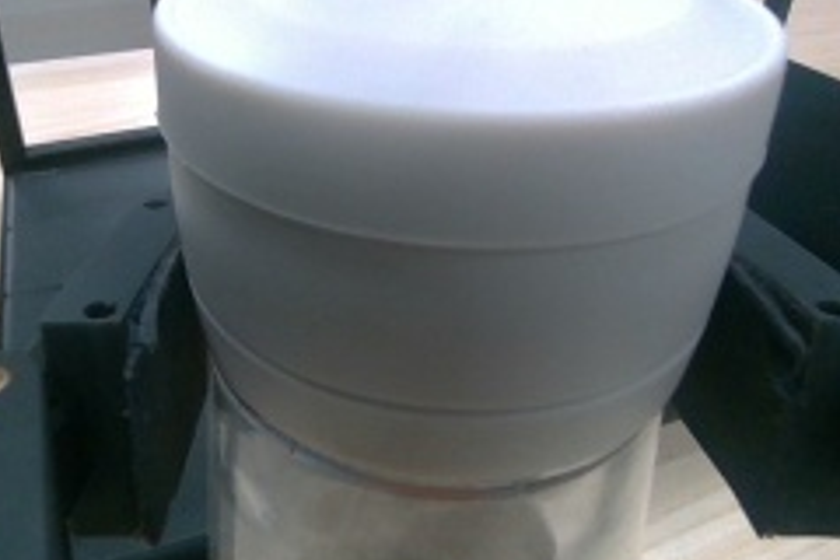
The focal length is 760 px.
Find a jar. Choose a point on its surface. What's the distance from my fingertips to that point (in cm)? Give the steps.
Where the fingertips would meet: at (417, 238), depth: about 11.4 cm
Jar: at (470, 169), depth: about 5.5 cm
Ahead = object depth - fingertip depth = 5.5 - 11.4 = -5.9 cm
Right of the fingertips: about -0.1 cm
Down from the fingertips: about -0.9 cm
Total distance = sqrt(ahead^2 + right^2 + down^2) = sqrt((-5.9)^2 + (-0.1)^2 + (-0.9)^2) = 6.0 cm
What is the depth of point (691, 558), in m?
0.213
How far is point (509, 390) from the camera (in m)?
0.066
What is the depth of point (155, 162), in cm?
36.9
